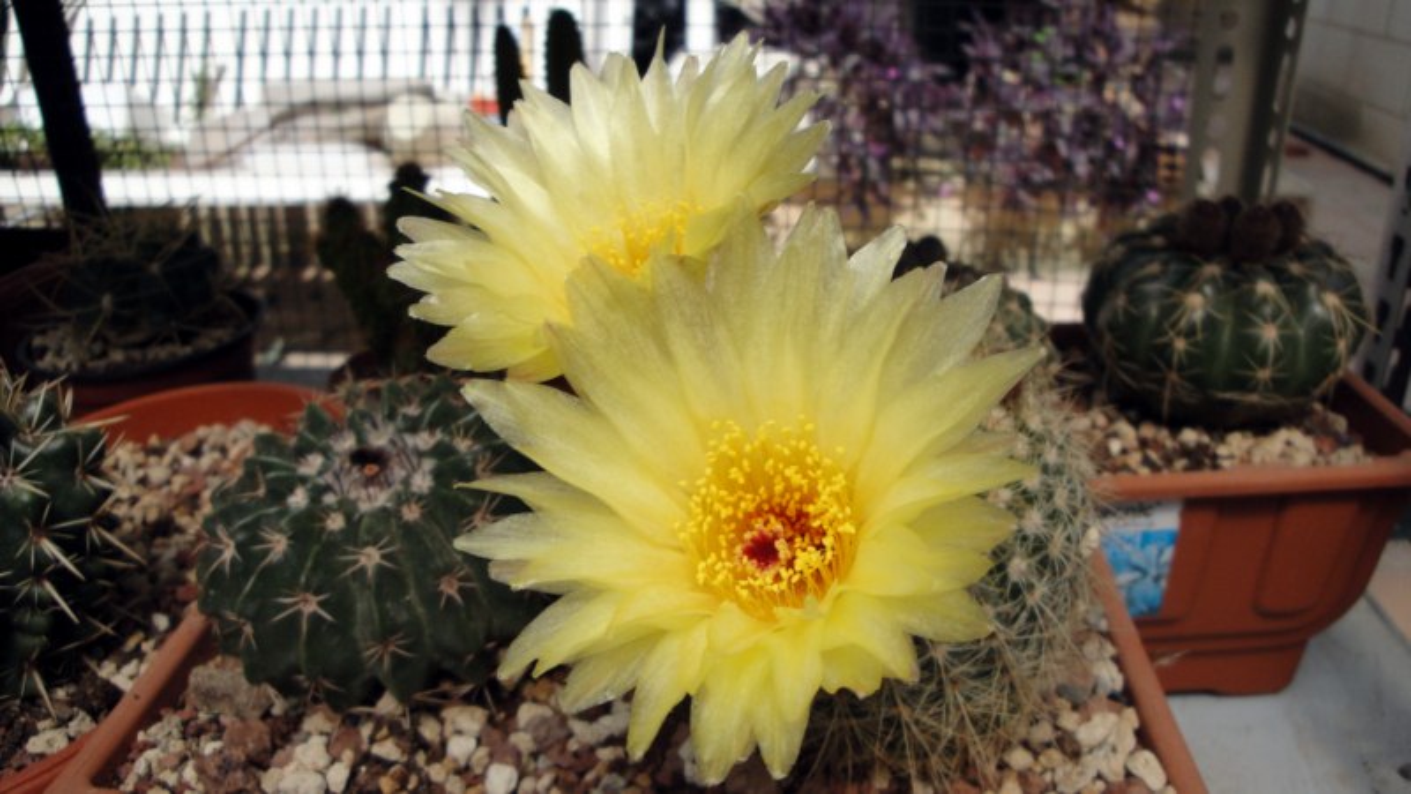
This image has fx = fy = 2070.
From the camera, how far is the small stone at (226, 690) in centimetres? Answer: 37.4 centimetres from the camera.
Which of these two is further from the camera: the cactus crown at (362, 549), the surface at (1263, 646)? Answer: The surface at (1263, 646), by depth.
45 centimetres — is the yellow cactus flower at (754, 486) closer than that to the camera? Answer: Yep.
